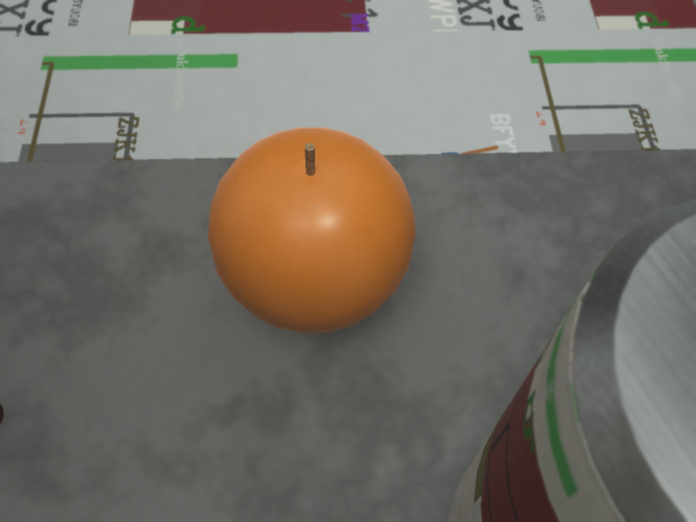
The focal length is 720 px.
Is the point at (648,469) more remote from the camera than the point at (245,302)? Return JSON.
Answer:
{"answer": false}
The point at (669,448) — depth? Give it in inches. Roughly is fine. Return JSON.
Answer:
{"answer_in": 3}
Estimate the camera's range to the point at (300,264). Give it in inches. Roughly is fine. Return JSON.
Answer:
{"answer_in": 7}
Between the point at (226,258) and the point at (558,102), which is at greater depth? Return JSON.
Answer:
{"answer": "point at (558,102)"}
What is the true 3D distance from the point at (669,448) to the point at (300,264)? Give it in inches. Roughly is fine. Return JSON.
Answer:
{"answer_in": 4}
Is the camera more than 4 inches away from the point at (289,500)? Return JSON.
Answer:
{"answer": true}
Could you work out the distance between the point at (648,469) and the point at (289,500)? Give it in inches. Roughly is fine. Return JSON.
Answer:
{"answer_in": 5}
